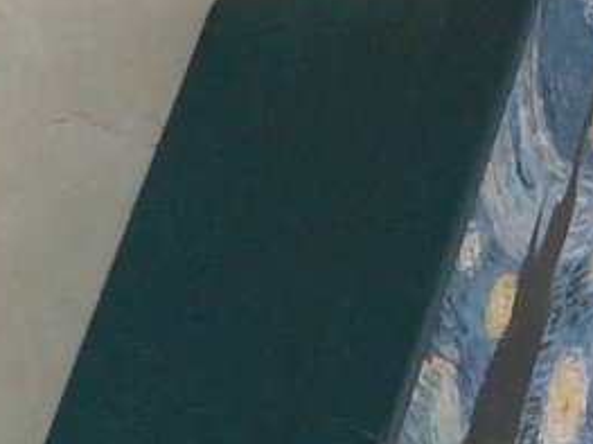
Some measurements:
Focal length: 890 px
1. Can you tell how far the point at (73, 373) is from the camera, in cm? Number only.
17.1
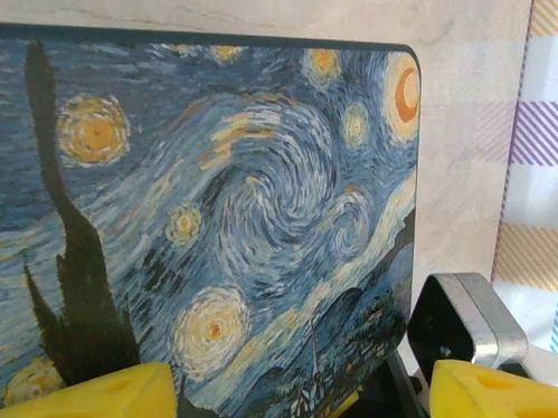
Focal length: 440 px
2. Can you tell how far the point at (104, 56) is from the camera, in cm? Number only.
7.7
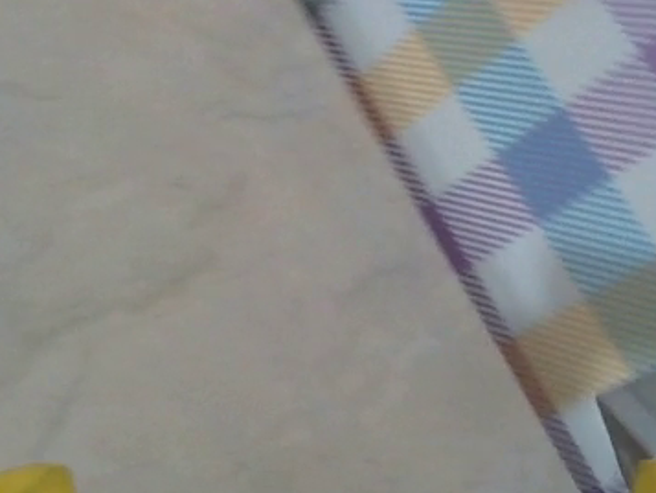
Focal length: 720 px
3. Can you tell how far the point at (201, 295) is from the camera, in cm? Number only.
45.7
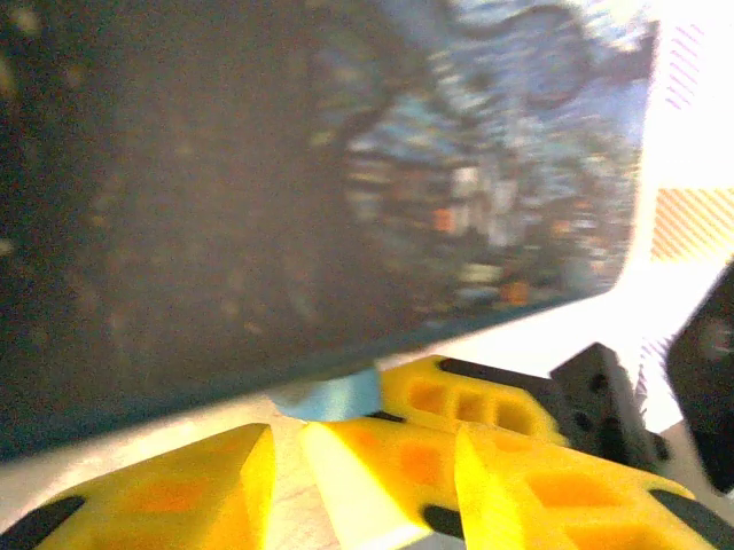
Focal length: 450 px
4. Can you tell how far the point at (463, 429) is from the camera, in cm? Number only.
8.6
